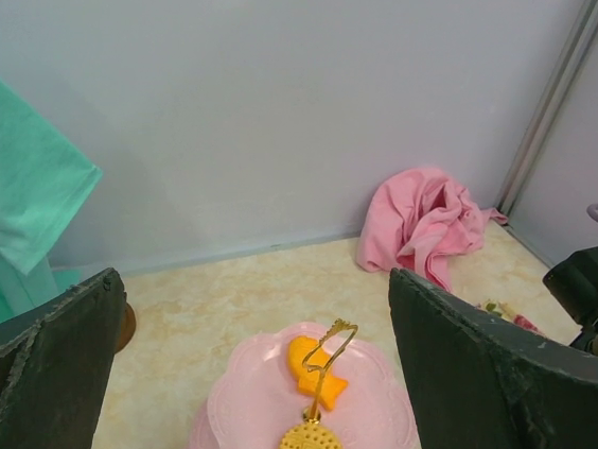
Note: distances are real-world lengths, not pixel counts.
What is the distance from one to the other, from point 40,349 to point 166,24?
0.56 metres

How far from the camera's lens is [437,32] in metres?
0.70

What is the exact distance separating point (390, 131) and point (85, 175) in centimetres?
51.6

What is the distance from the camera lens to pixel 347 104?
0.72 metres

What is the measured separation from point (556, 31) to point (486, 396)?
858 millimetres

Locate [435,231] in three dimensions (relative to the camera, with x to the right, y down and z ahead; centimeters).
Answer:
(21.6, 1.2, 75.7)

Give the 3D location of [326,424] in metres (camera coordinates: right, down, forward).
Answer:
(0.019, 0.149, 0.347)

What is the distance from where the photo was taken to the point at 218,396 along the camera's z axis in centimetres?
34.2

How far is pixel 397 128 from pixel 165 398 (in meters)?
0.55

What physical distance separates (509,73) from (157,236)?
648 mm

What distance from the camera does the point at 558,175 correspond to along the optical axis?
87.1 cm

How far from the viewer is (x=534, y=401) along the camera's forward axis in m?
0.08

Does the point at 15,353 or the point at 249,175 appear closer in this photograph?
the point at 15,353

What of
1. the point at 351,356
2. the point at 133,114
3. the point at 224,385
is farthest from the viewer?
the point at 133,114

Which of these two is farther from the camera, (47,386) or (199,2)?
(199,2)

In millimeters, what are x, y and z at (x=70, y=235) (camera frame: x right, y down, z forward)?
(-355, 16, 680)

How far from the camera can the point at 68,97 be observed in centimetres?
56.3

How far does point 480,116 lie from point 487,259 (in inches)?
9.92

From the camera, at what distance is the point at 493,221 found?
93.0cm

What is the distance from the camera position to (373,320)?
2.300ft

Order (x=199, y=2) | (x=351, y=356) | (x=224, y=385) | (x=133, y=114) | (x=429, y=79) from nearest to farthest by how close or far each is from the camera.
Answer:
(x=224, y=385) → (x=351, y=356) → (x=199, y=2) → (x=133, y=114) → (x=429, y=79)

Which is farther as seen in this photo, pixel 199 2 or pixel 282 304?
pixel 282 304

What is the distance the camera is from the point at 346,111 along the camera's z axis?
727mm
